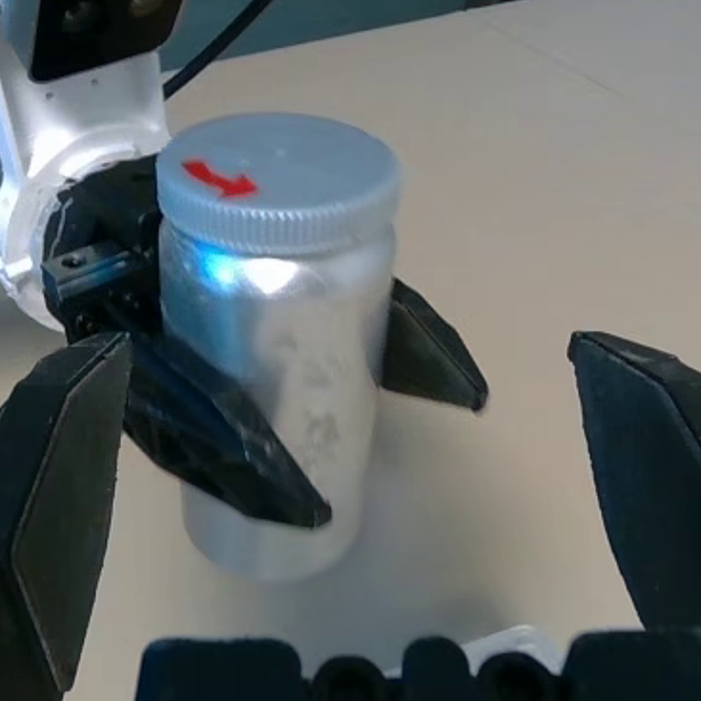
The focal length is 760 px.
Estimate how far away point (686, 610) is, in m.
0.09
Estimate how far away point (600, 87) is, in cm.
63.6
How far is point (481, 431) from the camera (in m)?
0.34
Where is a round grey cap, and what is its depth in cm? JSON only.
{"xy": [278, 182], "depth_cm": 16.1}
